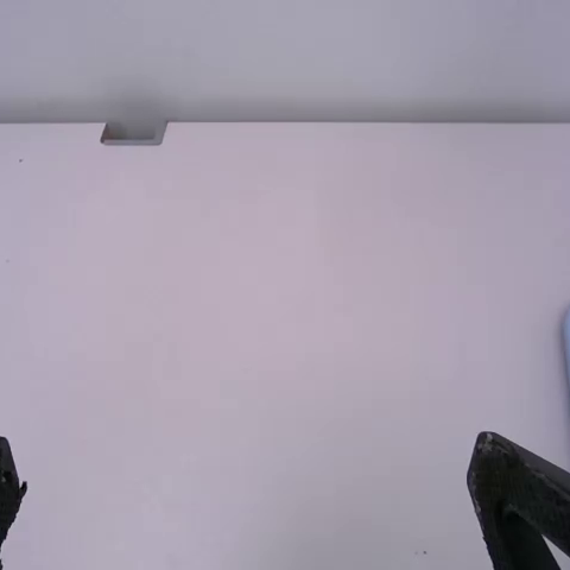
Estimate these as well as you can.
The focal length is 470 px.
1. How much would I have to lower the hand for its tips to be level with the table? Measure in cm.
22.0
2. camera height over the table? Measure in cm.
31.9
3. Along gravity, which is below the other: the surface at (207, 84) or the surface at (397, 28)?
surface at (207, 84)
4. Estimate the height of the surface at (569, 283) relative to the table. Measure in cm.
0.0
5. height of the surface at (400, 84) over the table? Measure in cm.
2.2
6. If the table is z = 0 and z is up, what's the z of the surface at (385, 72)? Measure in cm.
3.5
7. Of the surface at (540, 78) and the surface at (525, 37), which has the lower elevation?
surface at (540, 78)
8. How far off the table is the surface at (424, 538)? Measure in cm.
0.0
